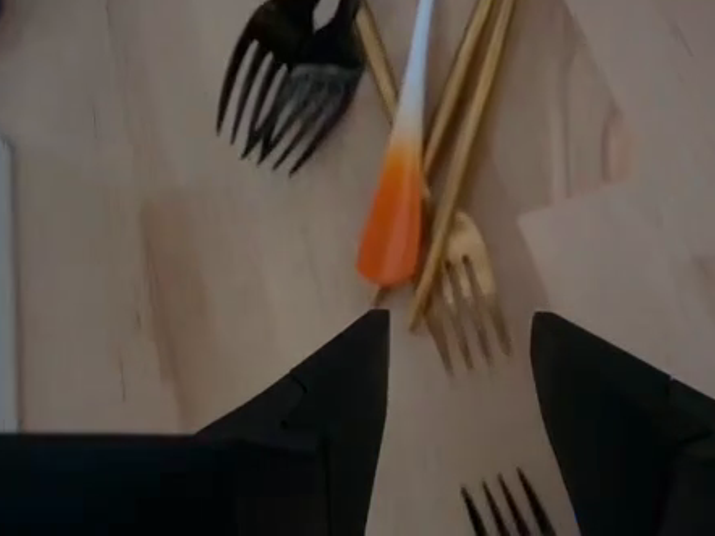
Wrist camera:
Query: Should the TCP slide left or right to align with the black fork at [280, 26]?
Result: left
Query: In a straight line, how far is the gold fork at [474, 303] from the fingertips? Measure in centimeters. Just the number.
Result: 6.7
Query: My camera shows the black fork at [280, 26]; should I move up or down in this frame to point straight at it?
Result: up
Query: how far away is the black fork at [280, 26] from the camera in this shot
Measure in centimeters. Just the number.
Result: 20.0
